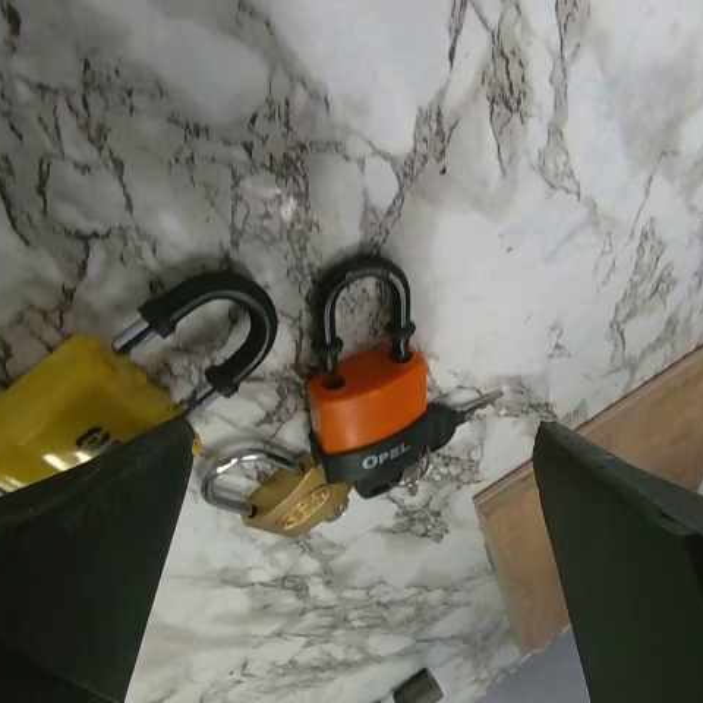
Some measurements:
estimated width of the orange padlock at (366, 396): 1.5 inches
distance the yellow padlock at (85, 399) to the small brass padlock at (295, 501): 4.2 inches
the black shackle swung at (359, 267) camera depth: 6.8 inches
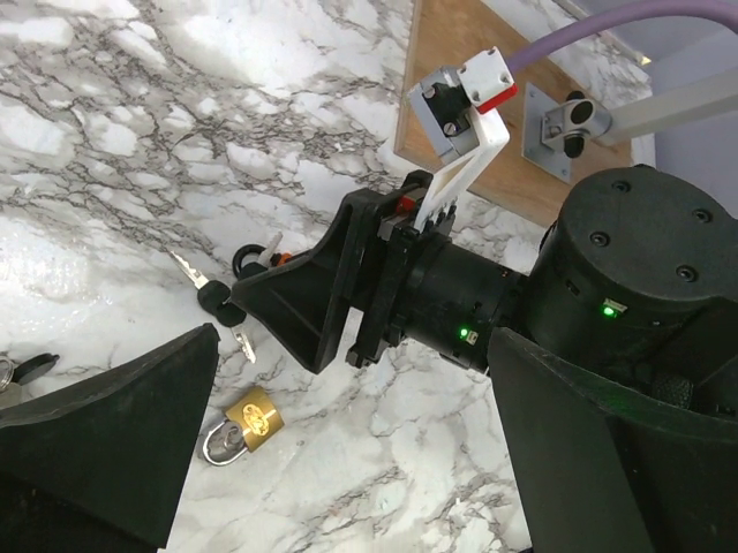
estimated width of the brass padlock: 1.4 inches
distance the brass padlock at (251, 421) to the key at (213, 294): 3.7 inches
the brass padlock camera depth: 12.5 inches
